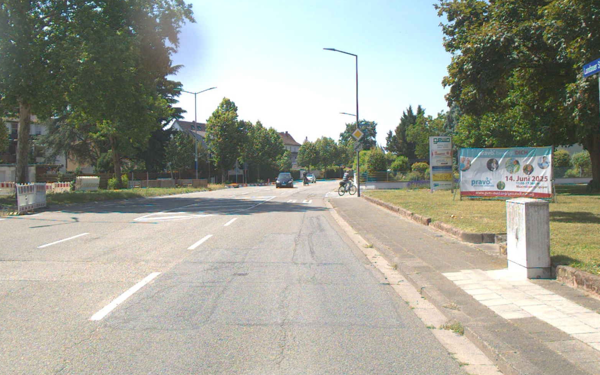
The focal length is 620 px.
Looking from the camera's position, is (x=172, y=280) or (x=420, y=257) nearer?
(x=172, y=280)

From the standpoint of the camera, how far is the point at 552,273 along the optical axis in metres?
8.30

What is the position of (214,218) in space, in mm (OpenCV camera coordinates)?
(-2902, 1014, 20988)

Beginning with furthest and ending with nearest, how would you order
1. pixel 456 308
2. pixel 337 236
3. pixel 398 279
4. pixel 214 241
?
pixel 337 236, pixel 214 241, pixel 398 279, pixel 456 308

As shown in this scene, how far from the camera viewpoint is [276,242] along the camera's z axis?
1368 cm

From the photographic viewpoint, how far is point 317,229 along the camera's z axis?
17296 millimetres

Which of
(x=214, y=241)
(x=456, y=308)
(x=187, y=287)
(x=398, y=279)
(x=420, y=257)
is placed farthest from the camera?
(x=214, y=241)

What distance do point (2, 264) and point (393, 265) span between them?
6438 millimetres

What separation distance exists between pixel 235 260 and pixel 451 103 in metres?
9.88

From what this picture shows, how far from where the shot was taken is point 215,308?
705 cm

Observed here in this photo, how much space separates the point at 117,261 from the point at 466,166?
16.7 meters

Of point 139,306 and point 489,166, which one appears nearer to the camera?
point 139,306

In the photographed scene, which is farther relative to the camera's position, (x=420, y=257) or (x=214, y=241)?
(x=214, y=241)

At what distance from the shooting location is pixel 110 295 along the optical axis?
783cm

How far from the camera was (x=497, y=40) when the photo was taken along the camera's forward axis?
1374 centimetres

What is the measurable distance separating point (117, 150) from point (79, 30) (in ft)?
111

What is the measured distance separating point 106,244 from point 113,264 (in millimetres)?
3119

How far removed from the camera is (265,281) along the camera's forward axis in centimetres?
895

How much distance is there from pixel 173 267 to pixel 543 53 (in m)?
10.5

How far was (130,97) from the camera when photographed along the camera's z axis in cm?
3451

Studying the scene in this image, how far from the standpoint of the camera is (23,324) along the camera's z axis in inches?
245

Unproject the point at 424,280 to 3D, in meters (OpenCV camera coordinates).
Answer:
(1.71, 1.23, 8.58)

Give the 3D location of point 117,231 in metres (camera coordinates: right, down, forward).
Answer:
(-4.76, 1.09, 16.12)
